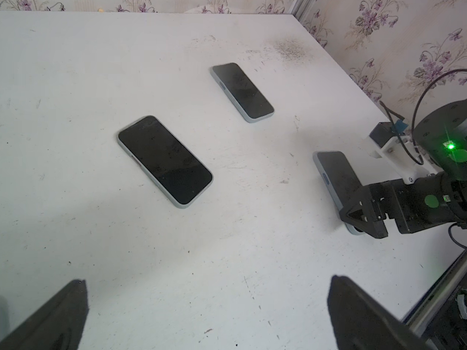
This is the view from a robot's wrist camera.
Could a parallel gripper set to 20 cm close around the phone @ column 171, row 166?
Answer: yes
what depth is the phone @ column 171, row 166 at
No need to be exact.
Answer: 0.37 m
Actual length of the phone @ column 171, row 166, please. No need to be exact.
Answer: 0.15 m
